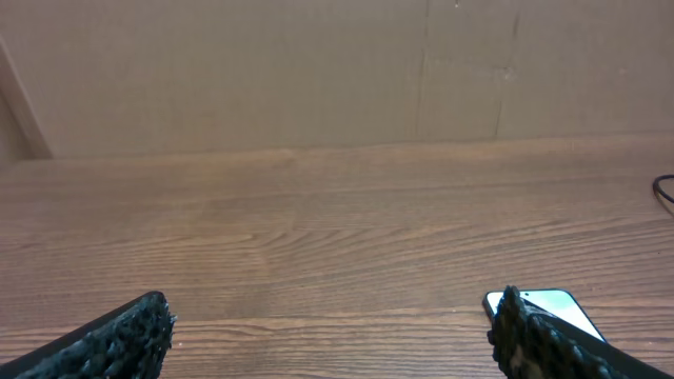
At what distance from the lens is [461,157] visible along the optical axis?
560mm

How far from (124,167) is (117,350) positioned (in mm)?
605

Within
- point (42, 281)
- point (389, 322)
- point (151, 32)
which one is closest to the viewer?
point (389, 322)

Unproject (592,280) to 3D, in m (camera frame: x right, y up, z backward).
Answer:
(0.241, -0.085, -0.321)

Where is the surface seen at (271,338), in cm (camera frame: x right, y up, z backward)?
(-5.5, -12.2, -28.1)

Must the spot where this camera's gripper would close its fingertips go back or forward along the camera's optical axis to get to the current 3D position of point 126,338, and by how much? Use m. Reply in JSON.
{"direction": "back", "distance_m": 0.018}

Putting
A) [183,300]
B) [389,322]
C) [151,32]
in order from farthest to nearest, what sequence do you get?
[151,32] > [183,300] > [389,322]

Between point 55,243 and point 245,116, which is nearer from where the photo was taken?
point 55,243

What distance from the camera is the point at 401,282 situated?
32.8 cm

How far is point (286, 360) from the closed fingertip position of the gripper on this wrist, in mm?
199

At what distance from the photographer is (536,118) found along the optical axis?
609mm

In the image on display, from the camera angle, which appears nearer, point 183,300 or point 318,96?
point 183,300

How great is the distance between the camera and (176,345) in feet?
0.914

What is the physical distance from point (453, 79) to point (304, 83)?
0.817 ft

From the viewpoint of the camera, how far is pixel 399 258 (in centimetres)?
35.8

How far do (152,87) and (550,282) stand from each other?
619 millimetres

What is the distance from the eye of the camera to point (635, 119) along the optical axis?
0.615 meters

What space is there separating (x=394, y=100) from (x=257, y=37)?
244mm

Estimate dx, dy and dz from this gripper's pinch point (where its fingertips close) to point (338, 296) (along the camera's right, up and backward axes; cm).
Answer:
(0.2, -6.4, -22.2)

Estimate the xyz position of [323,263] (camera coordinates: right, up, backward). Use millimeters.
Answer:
(-14, -76, -356)

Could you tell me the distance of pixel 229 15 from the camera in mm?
515

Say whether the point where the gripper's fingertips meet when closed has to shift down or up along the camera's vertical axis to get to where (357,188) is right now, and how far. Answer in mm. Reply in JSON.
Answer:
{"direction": "up", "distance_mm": 37}

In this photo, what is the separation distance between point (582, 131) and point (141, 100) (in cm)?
78.4

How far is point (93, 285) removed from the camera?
13.45 inches

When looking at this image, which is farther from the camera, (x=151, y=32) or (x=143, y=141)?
(x=143, y=141)

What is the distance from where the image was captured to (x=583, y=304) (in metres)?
0.297

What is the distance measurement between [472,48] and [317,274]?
0.444 metres
